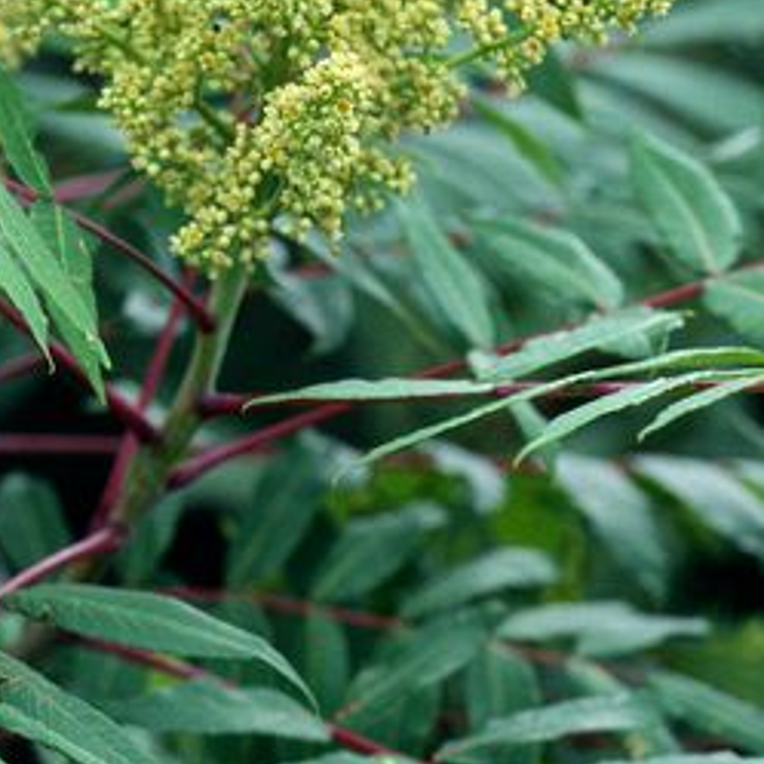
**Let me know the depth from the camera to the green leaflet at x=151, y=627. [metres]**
0.674 metres

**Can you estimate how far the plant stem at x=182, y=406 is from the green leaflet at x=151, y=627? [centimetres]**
6.3 centimetres

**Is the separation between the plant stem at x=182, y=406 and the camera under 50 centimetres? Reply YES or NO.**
NO

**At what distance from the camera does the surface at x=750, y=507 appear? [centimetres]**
85.7 centimetres

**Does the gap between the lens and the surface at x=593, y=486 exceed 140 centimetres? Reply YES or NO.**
NO

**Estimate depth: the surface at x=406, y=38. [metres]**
0.674 metres

